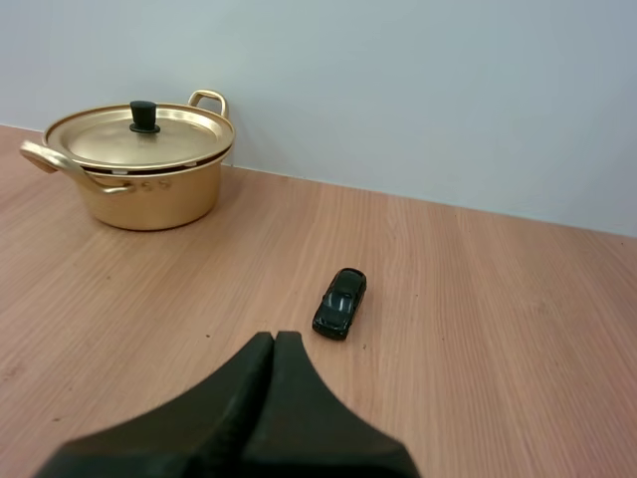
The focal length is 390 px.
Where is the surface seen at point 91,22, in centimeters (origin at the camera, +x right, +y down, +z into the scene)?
(-25.7, -24.7, 42.7)

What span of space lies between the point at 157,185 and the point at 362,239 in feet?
0.651

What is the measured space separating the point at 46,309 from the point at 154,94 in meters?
0.295

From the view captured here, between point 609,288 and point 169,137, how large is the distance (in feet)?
1.477

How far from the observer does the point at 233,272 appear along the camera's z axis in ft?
1.087

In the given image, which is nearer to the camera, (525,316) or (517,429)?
(517,429)

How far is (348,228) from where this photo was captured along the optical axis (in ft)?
1.341

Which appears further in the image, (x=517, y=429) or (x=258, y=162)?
(x=258, y=162)

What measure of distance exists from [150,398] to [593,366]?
0.316 m

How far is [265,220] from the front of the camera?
0.403m

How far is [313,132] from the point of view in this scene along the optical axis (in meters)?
0.458

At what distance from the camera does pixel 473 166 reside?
448mm

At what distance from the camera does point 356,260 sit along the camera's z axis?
36.4 centimetres

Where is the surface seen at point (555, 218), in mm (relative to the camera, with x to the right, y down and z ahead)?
(287, -30, 468)

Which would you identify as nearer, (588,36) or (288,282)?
(288,282)

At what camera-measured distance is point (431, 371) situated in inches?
10.61

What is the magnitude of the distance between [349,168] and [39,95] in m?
0.410

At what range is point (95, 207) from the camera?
35.1 centimetres

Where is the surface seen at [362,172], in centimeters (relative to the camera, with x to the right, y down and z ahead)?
(5.1, -8.7, 47.6)

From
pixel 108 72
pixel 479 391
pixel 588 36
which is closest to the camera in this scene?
pixel 479 391

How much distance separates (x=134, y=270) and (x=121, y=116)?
185 millimetres

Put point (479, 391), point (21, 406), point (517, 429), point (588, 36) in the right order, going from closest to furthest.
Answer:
point (21, 406) < point (517, 429) < point (479, 391) < point (588, 36)

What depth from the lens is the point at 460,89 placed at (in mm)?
403
